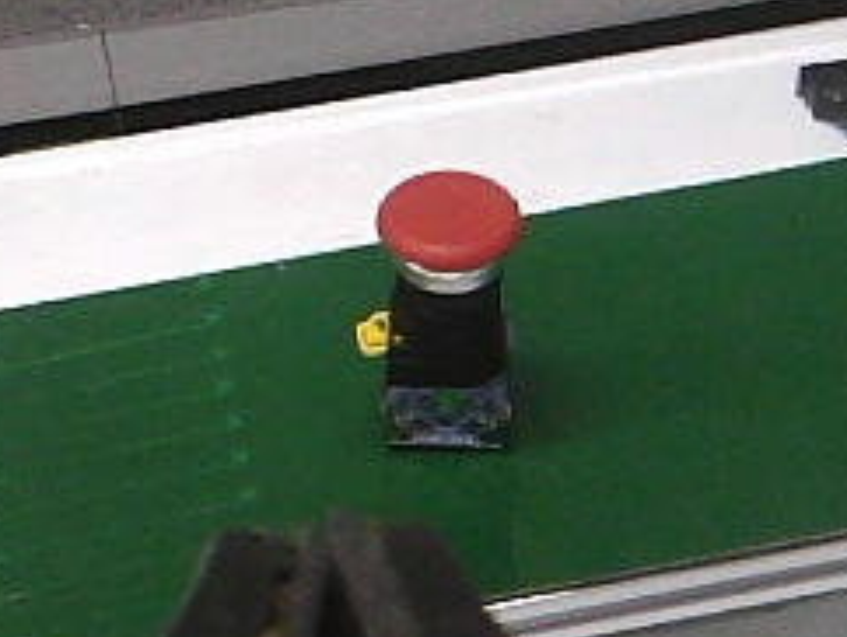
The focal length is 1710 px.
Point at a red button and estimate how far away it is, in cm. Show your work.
Location: (446, 222)
Edge pixels: (379, 222), (519, 222)
Apparent size = 519 - 379 = 140 px
Real size: about 3.6 cm
Depth = focal length * real size / apparent size = 1710 * 3.6 / 140 = 44.0 cm
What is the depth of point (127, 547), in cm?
46.5
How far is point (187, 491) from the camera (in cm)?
47.8
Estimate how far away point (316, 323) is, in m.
0.525
